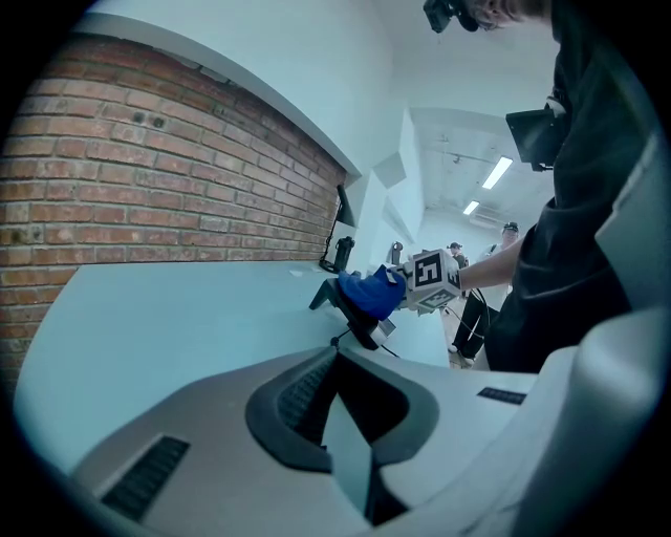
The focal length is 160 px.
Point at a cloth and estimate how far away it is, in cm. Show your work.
Location: (373, 294)
Edges: (354, 303), (387, 271)
Size in the image = sqrt((387 - 354)**2 + (303 - 271)**2) = 46 px
Real size ~ 9.5 cm
Distance = focal length * real size / size in the image = 160 * 9.5 / 46 = 33.0 cm
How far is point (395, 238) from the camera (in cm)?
300.1
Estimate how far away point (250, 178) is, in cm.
55.1
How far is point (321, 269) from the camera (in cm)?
89.5
